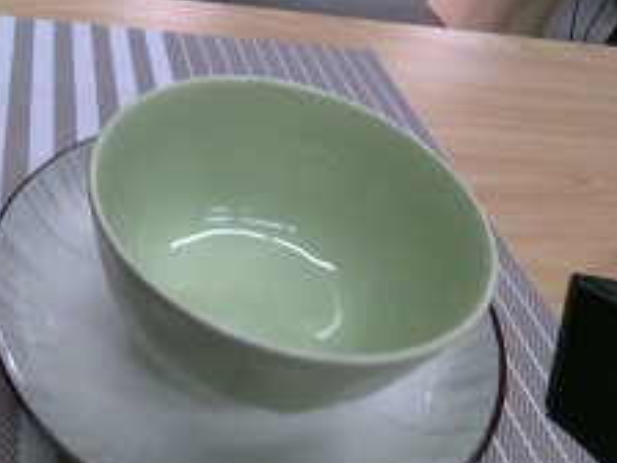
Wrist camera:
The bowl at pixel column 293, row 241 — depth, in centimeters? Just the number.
24.9

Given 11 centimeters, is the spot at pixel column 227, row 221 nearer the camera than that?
no

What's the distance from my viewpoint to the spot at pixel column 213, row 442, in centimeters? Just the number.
18.6

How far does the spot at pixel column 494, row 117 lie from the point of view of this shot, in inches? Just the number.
16.5

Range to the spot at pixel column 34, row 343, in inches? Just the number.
7.0

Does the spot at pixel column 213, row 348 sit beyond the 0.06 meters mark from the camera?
yes

